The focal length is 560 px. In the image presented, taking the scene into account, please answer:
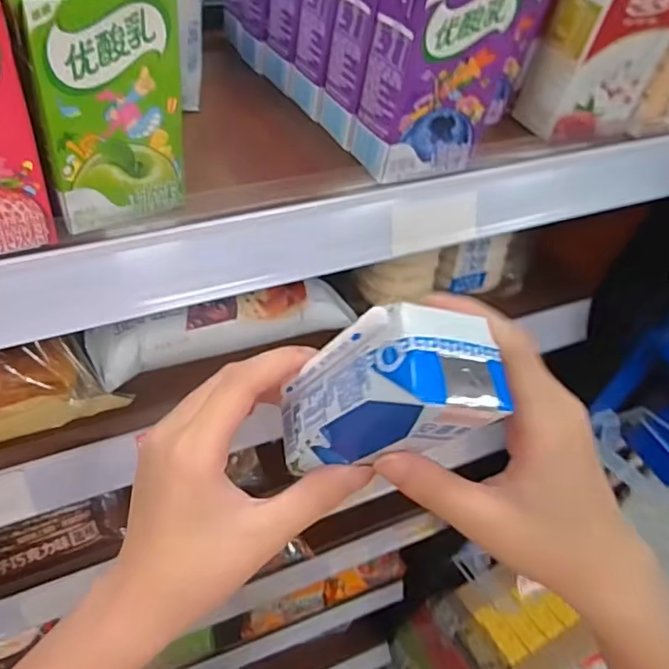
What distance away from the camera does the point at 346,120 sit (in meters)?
0.357

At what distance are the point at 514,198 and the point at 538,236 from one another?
0.587 feet

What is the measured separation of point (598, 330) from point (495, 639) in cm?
59.2

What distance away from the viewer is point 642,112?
427 mm

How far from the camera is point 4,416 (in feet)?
1.138

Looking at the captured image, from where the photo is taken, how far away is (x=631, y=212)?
1.833ft

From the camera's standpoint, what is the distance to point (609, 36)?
37.0 cm

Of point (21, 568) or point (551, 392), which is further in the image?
point (21, 568)

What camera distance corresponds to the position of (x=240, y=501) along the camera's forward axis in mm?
241

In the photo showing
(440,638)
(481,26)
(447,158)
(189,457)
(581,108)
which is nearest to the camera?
(189,457)

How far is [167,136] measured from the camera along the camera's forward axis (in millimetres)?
264

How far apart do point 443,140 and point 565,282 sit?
281 millimetres

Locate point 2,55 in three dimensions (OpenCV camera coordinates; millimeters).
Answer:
(-127, -106, 198)

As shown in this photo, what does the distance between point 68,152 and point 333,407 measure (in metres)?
0.164

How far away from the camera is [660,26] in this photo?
380 millimetres

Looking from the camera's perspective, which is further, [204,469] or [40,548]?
[40,548]

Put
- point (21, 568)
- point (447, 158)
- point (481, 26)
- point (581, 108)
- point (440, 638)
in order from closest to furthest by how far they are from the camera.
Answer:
point (481, 26) < point (447, 158) < point (581, 108) < point (21, 568) < point (440, 638)

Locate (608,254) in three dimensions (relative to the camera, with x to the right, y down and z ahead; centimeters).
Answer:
(24.8, -7.4, 57.0)

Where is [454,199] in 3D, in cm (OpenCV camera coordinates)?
(7.0, -8.4, 36.4)

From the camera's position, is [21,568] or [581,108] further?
[21,568]

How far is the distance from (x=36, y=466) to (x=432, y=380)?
29.4 centimetres

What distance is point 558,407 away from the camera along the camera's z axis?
0.813ft

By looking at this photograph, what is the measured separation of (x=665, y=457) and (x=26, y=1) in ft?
2.293
